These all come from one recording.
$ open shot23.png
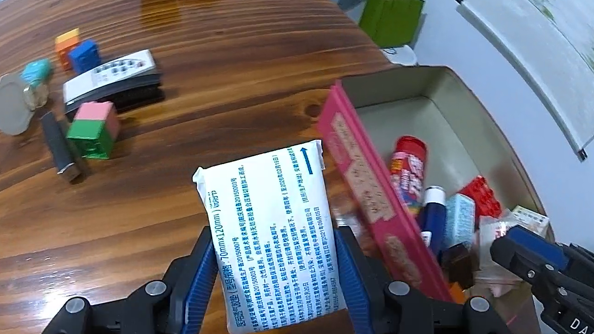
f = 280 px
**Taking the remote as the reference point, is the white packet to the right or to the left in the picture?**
right

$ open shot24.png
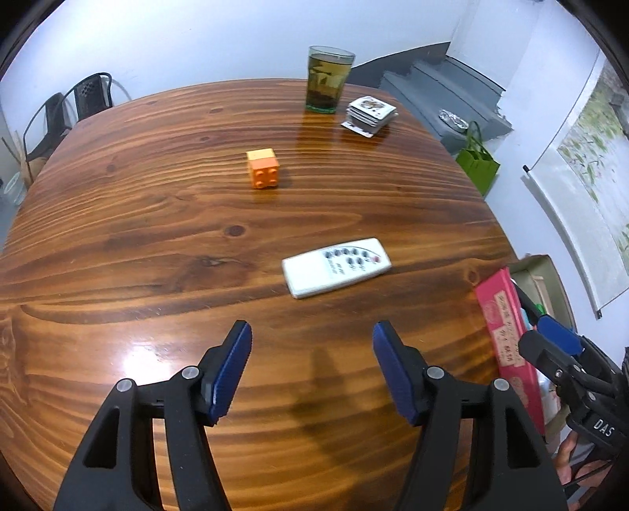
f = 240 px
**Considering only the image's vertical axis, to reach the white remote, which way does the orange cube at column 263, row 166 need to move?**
down

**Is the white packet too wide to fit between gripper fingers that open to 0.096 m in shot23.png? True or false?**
false

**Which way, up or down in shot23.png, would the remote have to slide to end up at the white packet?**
down

